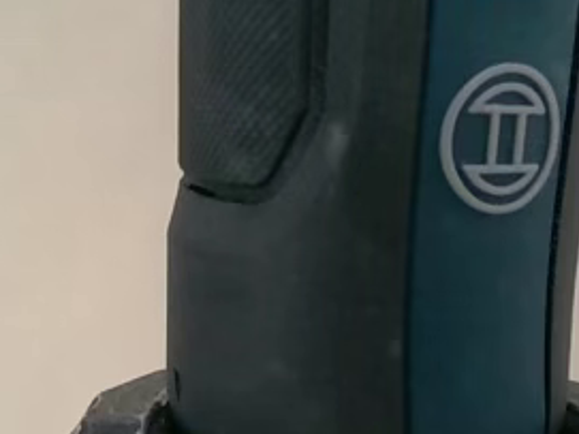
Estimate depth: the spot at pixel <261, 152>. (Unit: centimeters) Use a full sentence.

The camera is separated from the spot at pixel <261, 152> by 6.7cm.

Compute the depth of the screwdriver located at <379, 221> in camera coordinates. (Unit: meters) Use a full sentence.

The z-distance from the camera to the screwdriver located at <379, 221> is 0.064m.

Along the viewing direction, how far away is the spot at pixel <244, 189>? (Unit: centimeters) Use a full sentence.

The z-distance from the camera to the spot at pixel <244, 189> is 6.8cm.

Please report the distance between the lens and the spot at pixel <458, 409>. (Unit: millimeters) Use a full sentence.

From the viewpoint of this photo, the spot at pixel <458, 409> is 68mm away.

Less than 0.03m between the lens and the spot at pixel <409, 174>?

no

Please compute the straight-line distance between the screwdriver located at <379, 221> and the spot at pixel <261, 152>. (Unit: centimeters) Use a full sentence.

The spot at pixel <261, 152> lies at a distance from the screwdriver located at <379, 221> of about 1.1cm.

